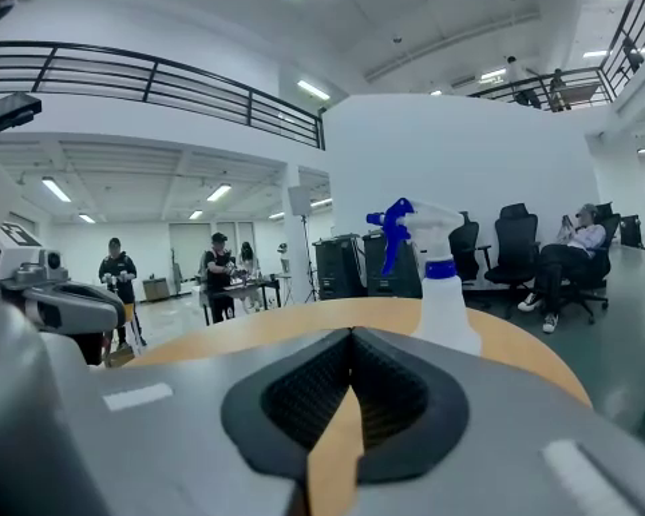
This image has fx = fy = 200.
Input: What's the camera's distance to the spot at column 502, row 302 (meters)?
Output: Approximately 1.59 metres.
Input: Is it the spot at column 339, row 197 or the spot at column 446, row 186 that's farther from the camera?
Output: The spot at column 339, row 197.
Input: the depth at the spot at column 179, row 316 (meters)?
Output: Approximately 4.13 metres.
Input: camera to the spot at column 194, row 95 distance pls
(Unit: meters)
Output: Approximately 1.96 metres.
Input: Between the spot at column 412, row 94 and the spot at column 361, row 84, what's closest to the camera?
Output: The spot at column 412, row 94.
